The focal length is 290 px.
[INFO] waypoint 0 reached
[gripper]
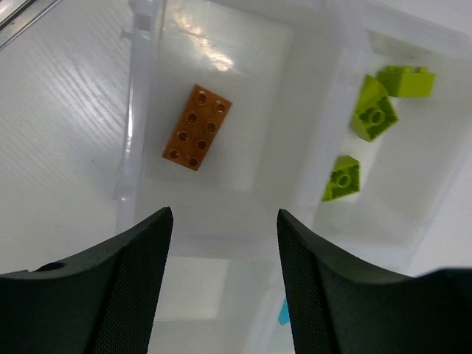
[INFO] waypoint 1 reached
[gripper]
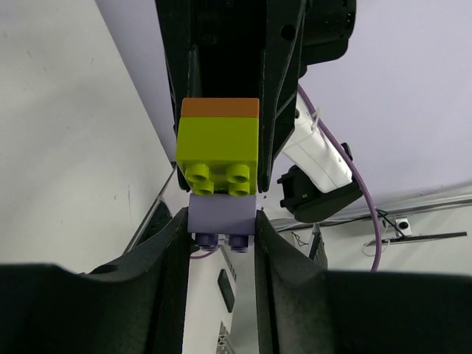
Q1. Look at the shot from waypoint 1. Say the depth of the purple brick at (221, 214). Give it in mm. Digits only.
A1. 133

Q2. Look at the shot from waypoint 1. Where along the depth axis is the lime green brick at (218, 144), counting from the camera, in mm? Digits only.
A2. 108

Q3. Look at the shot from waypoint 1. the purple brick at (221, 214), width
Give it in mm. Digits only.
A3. 18

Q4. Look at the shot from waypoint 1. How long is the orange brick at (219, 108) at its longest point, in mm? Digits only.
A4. 30

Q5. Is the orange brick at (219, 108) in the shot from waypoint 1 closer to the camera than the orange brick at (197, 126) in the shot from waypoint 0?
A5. yes

